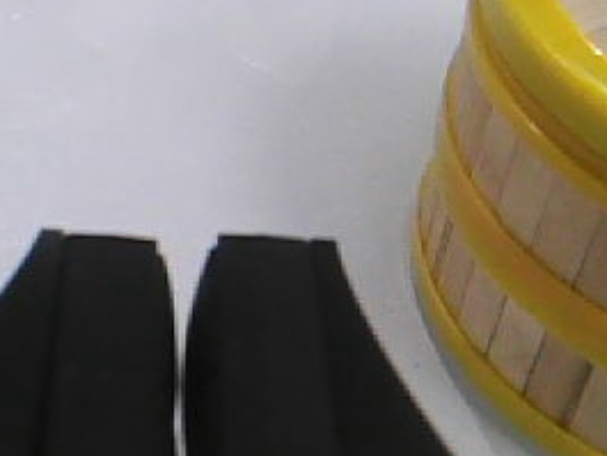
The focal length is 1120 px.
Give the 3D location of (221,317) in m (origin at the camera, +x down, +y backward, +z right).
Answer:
(0.008, -0.102, -0.007)

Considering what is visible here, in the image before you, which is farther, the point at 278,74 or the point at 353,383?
the point at 278,74

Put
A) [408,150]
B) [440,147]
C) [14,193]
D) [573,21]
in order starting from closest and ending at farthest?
[573,21] < [440,147] < [14,193] < [408,150]

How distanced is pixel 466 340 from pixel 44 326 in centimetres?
34.8

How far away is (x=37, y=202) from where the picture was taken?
18.68 inches

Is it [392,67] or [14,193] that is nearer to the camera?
[14,193]

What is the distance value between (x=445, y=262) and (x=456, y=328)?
0.024m

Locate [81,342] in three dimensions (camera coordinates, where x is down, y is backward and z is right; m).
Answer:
(0.010, -0.095, -0.019)

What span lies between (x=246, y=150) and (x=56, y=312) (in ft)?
1.366

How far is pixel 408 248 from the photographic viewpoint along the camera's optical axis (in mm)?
483

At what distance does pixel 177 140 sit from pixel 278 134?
4.7cm

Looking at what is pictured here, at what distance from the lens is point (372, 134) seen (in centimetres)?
53.0

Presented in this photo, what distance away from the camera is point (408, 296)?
18.28 inches

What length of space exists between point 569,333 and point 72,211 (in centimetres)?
20.7

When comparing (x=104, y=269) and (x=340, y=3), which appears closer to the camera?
(x=104, y=269)

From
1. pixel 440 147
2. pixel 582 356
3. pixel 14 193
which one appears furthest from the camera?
pixel 14 193

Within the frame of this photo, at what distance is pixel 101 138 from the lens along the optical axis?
1.664ft

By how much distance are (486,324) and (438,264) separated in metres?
0.034

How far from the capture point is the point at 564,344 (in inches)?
15.27

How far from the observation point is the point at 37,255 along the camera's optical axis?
0.108 meters

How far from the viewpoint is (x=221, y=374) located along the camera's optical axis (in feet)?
0.311

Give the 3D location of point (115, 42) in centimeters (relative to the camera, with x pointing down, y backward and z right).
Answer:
(-9.3, -55.7, -9.5)

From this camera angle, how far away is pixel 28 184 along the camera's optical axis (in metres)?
0.481
